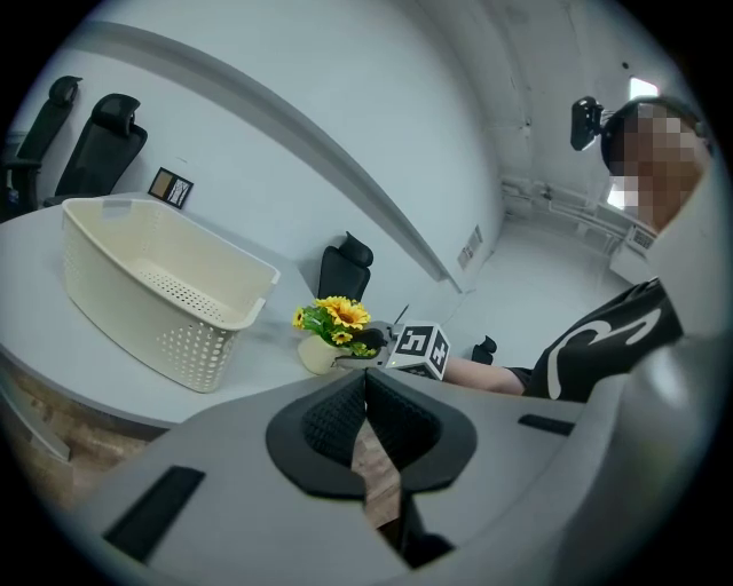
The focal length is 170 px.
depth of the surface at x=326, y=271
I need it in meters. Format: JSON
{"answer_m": 0.98}
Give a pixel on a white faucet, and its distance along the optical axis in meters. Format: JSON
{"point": null, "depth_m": null}
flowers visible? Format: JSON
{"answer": true}
